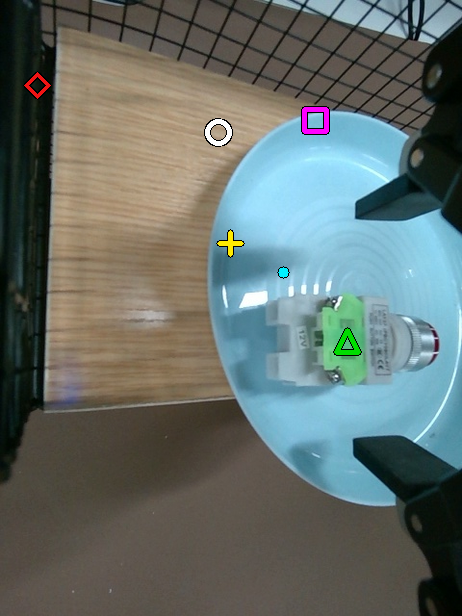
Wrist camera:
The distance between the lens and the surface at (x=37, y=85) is 0.15 m.
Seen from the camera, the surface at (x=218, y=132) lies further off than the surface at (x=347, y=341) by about 0.03 m.
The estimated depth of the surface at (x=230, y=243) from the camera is 0.16 m.
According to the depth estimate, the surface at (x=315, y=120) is 0.17 m from the camera.
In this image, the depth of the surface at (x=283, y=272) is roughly 0.17 m.
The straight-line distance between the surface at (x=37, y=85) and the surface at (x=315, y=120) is 0.12 m.
